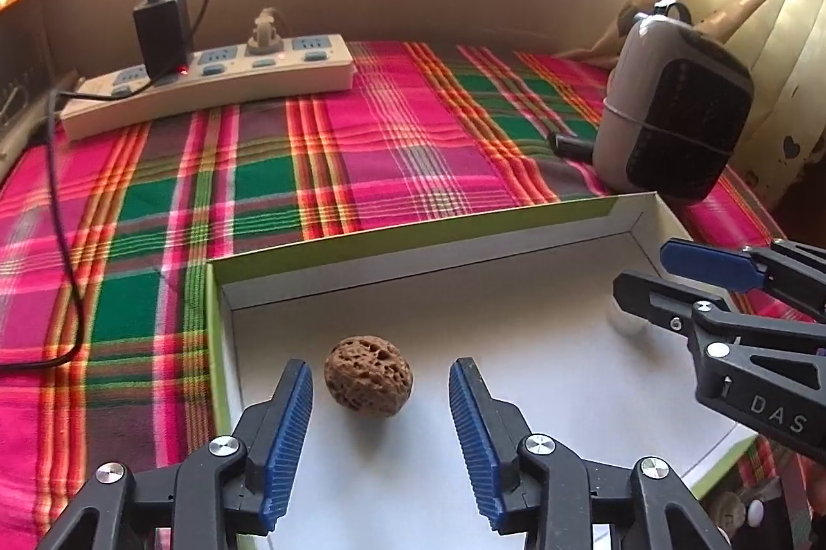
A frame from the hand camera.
What's the grasp width for the brown wrinkled walnut? Tell me briefly.
1.2 in wide.
Checking: how far is the brown wrinkled walnut from my camera right now? Tell me briefly.
Close to 4.9 in.
